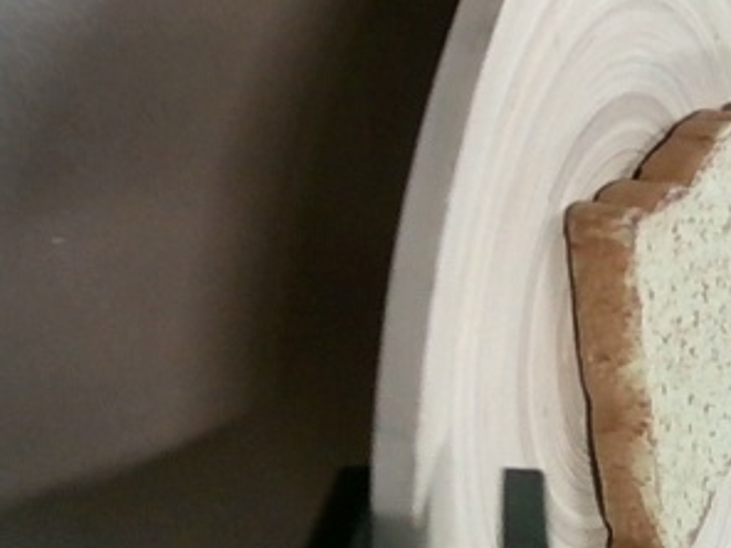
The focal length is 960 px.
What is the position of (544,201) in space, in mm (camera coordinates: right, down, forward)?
(42, -17, 223)

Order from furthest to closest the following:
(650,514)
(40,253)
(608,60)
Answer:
1. (650,514)
2. (608,60)
3. (40,253)

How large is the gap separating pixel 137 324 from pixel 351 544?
5.8cm

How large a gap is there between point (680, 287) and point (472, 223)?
0.418 feet

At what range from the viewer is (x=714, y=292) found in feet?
0.90

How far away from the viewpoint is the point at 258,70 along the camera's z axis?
18.6 centimetres

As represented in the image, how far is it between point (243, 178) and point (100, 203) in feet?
0.10

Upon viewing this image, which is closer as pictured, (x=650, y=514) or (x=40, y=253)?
(x=40, y=253)

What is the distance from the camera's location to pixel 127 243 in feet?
0.56

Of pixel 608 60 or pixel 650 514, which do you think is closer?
pixel 608 60

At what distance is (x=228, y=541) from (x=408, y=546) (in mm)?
62

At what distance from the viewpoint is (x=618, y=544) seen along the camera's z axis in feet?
0.88

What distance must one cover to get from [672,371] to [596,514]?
45 mm

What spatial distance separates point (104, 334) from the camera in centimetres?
16.9

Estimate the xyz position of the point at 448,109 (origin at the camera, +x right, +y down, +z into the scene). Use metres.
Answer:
(0.013, -0.026, 0.150)

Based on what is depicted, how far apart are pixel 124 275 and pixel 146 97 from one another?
0.100 ft

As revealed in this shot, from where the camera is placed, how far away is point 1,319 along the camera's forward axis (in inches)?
6.10

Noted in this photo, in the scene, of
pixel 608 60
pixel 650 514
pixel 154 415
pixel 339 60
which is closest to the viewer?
pixel 154 415

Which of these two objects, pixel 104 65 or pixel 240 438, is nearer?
pixel 104 65

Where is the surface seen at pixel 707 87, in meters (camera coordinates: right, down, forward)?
(0.106, -0.058, 0.283)

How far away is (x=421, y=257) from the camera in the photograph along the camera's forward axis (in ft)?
0.48

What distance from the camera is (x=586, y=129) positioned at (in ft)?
0.77

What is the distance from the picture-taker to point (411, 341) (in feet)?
0.47
